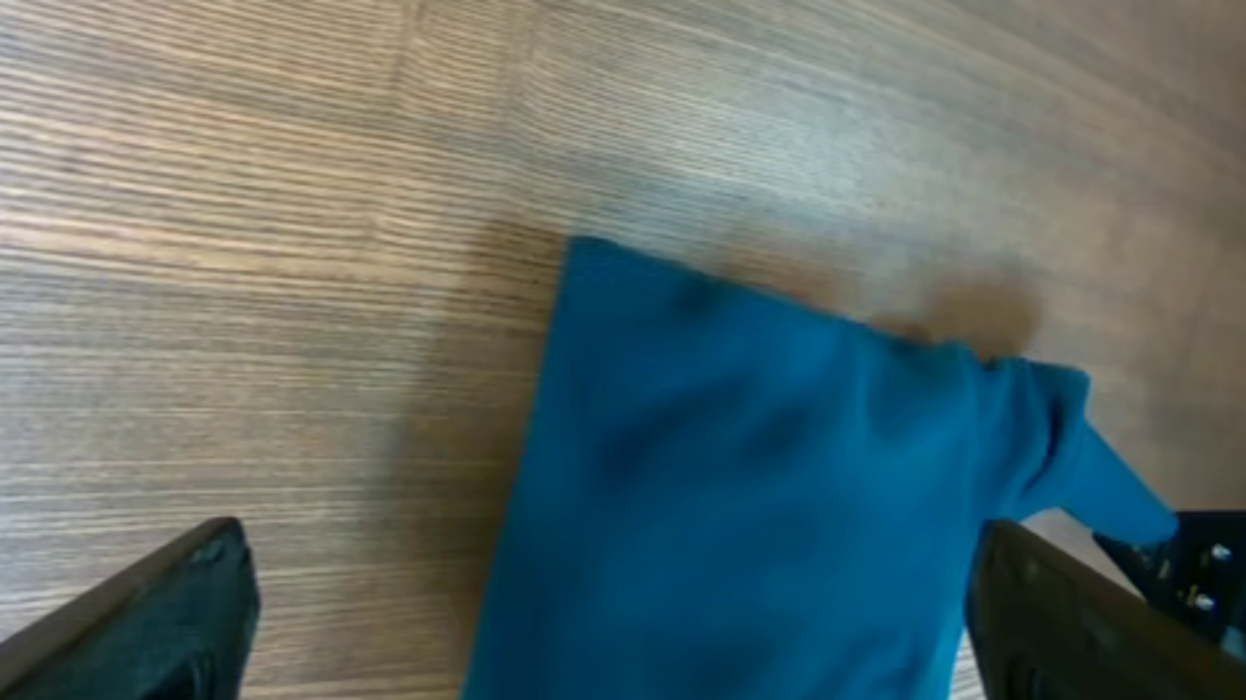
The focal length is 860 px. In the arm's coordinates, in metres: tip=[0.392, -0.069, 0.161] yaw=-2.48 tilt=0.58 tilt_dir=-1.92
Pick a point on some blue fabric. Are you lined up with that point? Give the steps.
Blue fabric: pixel (780, 454)
Spot straight below the gripper: (320, 282)
Error right in the image ≈ 0.145 m
Error up in the image ≈ -0.067 m
Image right, in the arm's axes = (cos(yaw), sin(yaw)) = (cos(-2.48), sin(-2.48)) = (-0.789, -0.614)
Image up, in the arm's axes = (-sin(yaw), cos(yaw)) = (0.614, -0.789)
Move = error right × image right + error up × image up = 0.145 × (-0.789, -0.614) + (-0.067) × (0.614, -0.789) = (-0.156, -0.036) m
Goal = tip + move = (0.392, -0.069) + (-0.156, -0.036) = (0.236, -0.105) m
Length of the move = √((-0.156)² + (-0.036)²) = 0.160 m
Lined up (within 0.02 m)? 0.160 ≥ 0.02, so no
